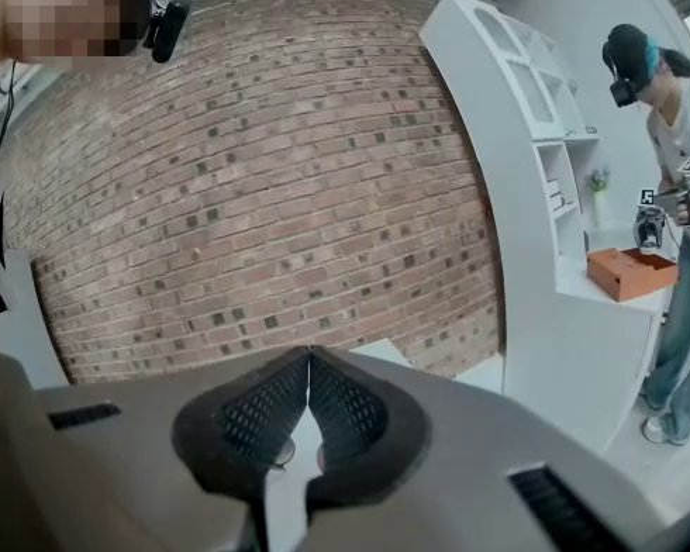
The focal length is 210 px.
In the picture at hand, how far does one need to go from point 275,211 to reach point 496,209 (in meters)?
0.840

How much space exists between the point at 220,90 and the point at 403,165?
29.61 inches

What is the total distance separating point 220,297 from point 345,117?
786 mm

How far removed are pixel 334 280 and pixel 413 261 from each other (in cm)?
30.2

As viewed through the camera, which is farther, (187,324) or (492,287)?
(492,287)

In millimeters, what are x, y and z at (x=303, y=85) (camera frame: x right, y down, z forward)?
(-134, -697, 587)

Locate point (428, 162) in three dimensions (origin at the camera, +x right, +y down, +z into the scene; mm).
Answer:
(337, -427, 740)

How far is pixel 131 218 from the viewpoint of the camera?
1.762 feet

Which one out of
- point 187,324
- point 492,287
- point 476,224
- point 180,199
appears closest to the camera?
point 180,199

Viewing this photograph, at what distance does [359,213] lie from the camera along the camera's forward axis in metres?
0.712

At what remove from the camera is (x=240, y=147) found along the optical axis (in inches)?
23.02

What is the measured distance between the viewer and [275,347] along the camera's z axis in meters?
0.728

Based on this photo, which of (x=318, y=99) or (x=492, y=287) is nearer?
(x=318, y=99)

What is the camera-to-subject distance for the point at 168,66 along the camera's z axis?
1.423ft

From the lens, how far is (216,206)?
23.82 inches

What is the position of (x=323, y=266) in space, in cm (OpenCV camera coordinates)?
(-7.3, -3.0, 71.5)

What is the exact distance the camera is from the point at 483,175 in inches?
28.64

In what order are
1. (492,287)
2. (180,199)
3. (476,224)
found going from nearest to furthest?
1. (180,199)
2. (476,224)
3. (492,287)

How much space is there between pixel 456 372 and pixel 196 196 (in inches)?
51.23

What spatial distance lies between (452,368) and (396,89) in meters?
1.218

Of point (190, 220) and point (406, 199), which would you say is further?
point (406, 199)

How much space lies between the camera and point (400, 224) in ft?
2.465

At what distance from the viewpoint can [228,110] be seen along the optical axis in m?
0.547
